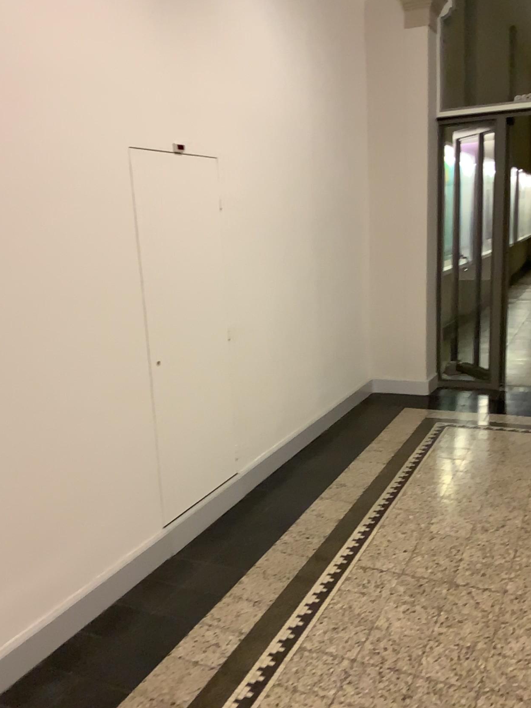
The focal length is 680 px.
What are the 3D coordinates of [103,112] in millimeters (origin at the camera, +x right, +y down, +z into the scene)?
(-600, -891, 2545)

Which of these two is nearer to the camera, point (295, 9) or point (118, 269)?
point (118, 269)

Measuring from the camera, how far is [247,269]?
145 inches

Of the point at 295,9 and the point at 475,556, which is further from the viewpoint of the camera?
the point at 295,9

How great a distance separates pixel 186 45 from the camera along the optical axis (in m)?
3.04

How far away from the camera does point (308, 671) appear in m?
2.19

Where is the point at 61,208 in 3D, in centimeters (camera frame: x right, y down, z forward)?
(-70, -50, 238)

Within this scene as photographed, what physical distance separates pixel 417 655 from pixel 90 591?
122cm

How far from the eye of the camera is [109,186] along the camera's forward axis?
2.60 meters

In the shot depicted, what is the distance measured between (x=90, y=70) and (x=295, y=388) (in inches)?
92.9

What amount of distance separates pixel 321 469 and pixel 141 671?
192 cm

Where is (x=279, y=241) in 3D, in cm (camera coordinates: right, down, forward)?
(8, -66, 402)

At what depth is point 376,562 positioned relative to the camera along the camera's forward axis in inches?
113

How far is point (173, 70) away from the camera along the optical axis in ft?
9.69

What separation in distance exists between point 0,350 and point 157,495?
1114 mm

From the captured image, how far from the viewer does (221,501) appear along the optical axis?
11.3 feet

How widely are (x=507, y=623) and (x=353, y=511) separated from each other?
3.60ft

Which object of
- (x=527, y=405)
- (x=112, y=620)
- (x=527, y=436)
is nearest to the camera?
(x=112, y=620)

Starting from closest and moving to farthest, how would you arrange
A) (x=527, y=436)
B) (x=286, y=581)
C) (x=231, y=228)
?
(x=286, y=581) < (x=231, y=228) < (x=527, y=436)

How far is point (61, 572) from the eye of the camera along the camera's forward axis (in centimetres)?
245

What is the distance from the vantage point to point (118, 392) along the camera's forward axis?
2.72m

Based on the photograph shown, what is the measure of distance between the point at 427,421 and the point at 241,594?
98.2 inches

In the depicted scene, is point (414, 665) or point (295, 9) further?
point (295, 9)
